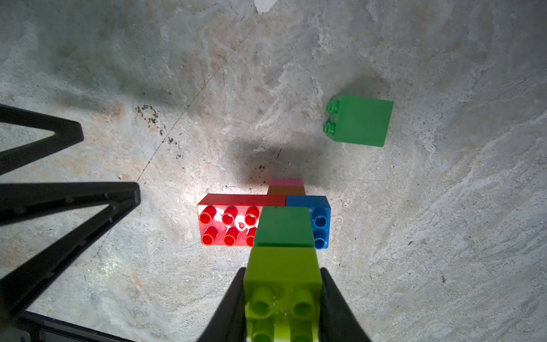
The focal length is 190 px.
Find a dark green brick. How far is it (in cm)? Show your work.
Pixel: (283, 226)
Edges: (257, 227), (311, 227)
Span in pixels = 311 - 257 = 54 px
True span: about 3.0 cm
Depth = focal length * true span / span in pixels = 190 * 3.0 / 54 = 10.6 cm
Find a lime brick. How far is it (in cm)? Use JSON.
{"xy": [283, 275], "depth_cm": 7.6}
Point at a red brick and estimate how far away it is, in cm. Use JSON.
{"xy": [228, 222], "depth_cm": 13.7}
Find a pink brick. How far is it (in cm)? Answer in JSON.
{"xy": [286, 182], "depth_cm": 18.3}
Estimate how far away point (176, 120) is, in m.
0.181
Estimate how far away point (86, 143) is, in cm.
19.0
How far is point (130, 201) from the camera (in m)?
0.113
